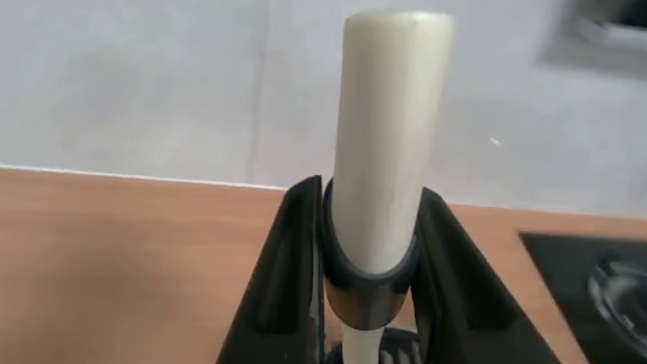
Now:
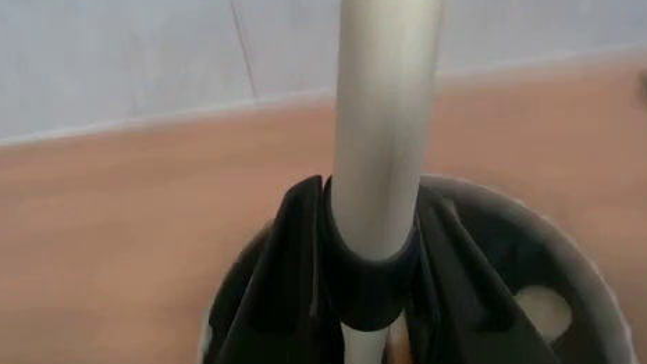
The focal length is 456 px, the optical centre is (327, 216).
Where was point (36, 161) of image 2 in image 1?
[41, 198]
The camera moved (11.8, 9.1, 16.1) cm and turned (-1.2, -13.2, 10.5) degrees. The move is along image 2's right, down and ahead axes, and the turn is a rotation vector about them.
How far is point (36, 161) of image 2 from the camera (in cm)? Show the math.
In image 1: (41, 198)
Lens distortion: small
With the camera's turn undone = (41, 198) rotated by (1.2, 13.2, -10.5) degrees = (171, 229)
Disparity in x = 171 − 36 = 135 px
Pixels from centre = 171 − 327 = -156 px
Depth = (focal length × move right − pixels from centre × move ahead) / disparity = (456 × 11.8 − (-156) × 16.1) / 135 = (5380.8 − (-2511.6)) / 135 = 7892.4 / 135 = 58.5 cm
